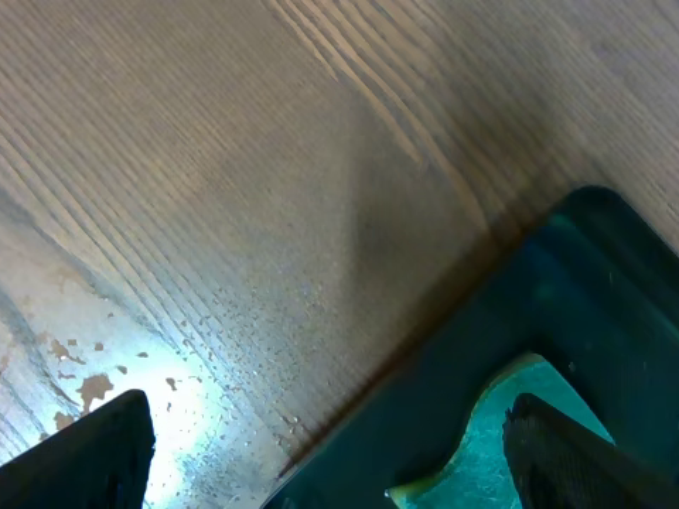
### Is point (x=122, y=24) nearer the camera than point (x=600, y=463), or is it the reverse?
point (x=600, y=463)

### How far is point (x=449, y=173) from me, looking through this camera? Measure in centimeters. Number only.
28.9

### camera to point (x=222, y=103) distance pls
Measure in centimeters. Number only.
27.8

